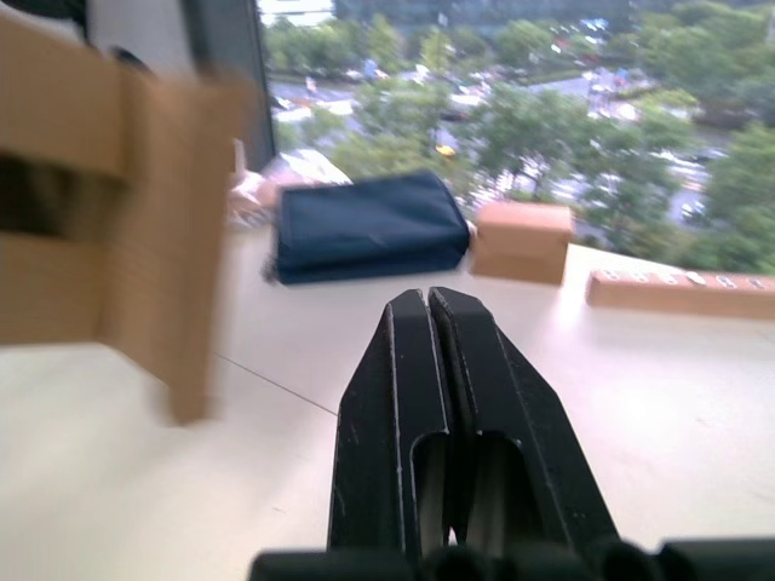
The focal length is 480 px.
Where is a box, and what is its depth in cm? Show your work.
Pixel: (523, 239)
Opposite edges: (478, 234), (566, 246)
Apparent size = √((566 - 478)² + (246 - 234)²) = 89 px
True size ≈ 9.5 cm
Depth = focal length · true size / apparent size = 480 · 9.5 / 89 = 51.2 cm
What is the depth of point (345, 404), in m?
0.067
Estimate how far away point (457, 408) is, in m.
0.065
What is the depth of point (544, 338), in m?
0.437
